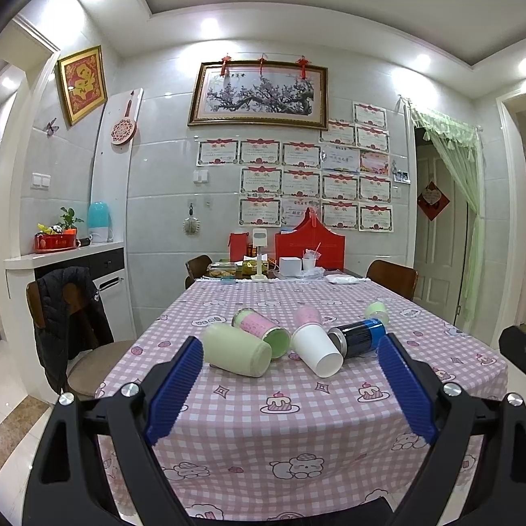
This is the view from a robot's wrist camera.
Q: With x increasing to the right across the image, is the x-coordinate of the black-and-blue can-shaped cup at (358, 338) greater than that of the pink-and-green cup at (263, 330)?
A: yes
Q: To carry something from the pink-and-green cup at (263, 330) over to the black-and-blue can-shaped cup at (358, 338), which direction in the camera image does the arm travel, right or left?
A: right
